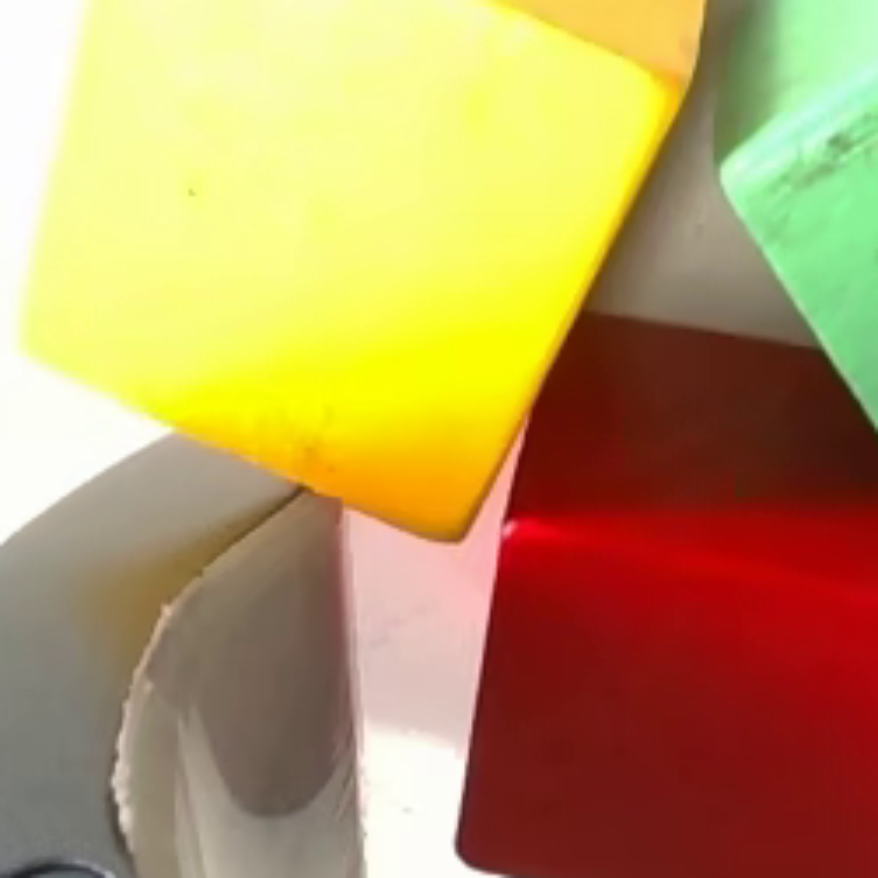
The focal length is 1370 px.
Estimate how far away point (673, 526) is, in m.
0.108
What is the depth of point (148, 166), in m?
0.098
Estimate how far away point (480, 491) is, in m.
0.105
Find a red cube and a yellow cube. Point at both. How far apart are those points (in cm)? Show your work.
Red cube: pixel (750, 666), depth ≈ 10.8 cm
Yellow cube: pixel (386, 64), depth ≈ 8.9 cm
Gap in the image plane ≈ 5.1 cm
Depth gap = 10.8 − 8.9 = 1.9 cm
Distance = √(gap in the image plane² + depth gap²) = √(5.1² + 1.9²) = 5.4 cm
